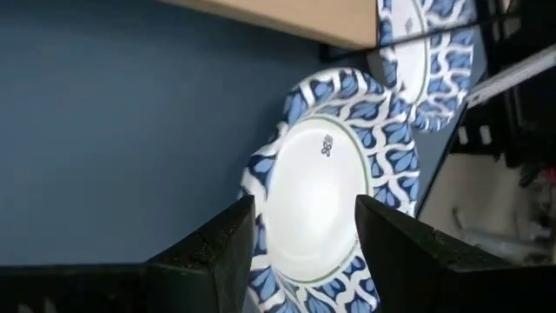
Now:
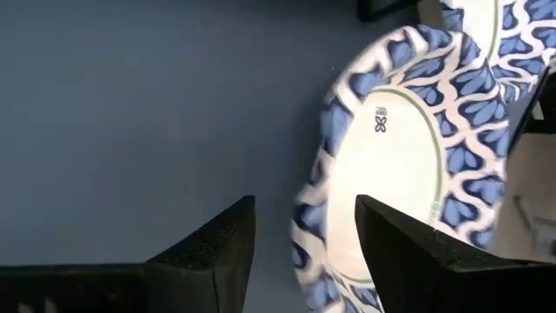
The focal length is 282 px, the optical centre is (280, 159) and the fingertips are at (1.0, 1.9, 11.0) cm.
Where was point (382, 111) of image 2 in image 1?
[329, 139]
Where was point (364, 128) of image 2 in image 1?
[313, 147]
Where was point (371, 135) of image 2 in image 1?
[318, 155]
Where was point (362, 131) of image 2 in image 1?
[311, 150]
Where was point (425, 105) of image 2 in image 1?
[362, 145]
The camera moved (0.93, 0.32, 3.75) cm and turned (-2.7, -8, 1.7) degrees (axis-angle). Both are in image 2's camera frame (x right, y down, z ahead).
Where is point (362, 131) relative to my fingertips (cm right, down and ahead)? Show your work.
Match in image 1: (311, 150)
Lens distortion: small, but there's too little parallax to triangulate reliably
Depth by eye ~ 17.8 cm
Right of the camera = (x - centre x) * depth / focal length = (362 - 280) * 17.8 / 282 = 5.2 cm
Down from the camera = (y - centre y) * depth / focal length = (131 - 159) * 17.8 / 282 = -1.8 cm
From the fingertips = (right, down, depth) - fingertips = (5.2, -1.8, 17.8) - (1.0, 1.9, 11.0) = (4.2, -3.7, 6.8) cm
Would closing now pinch that exact spot? no
